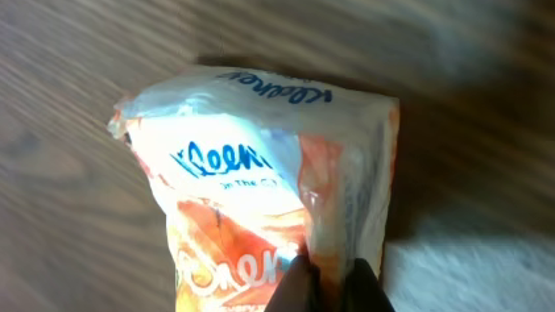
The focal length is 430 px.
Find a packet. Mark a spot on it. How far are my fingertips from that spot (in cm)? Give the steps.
Where the fingertips would meet: pixel (340, 280), depth ~ 9.5 cm
Packet: pixel (261, 145), depth ~ 7.8 cm
Ahead = object depth - fingertip depth = 7.8 - 9.5 = -1.7 cm
Right of the fingertips ~ -1.4 cm
Down from the fingertips ~ -3.1 cm
Straight-line distance = sqrt(ahead**2 + right**2 + down**2) = sqrt((-1.7)**2 + (-1.4)**2 + (-3.1)**2) = 3.8 cm
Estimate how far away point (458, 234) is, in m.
0.10
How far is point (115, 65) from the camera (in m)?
0.12
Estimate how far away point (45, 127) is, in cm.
15.1
